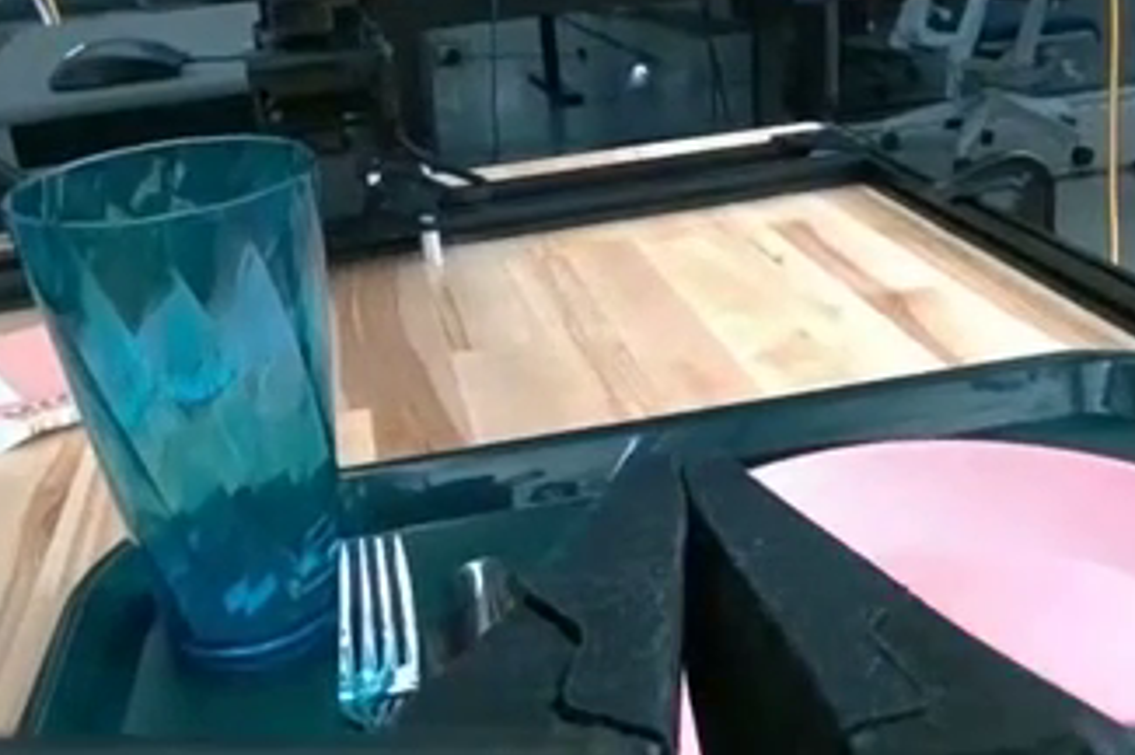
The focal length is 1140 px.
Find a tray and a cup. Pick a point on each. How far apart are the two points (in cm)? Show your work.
Tray: at (494, 498), depth: about 44.5 cm
Cup: at (165, 228), depth: about 30.4 cm
Offset across the image: about 12.4 cm
Depth offset = 44.5 - 30.4 = 14.1 cm
Straight-line distance = sqrt(offset across the image^2 + depth offset^2) = sqrt(12.4^2 + 14.1^2) = 18.8 cm
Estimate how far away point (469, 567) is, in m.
0.382
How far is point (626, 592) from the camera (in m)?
0.074
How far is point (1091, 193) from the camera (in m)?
3.618
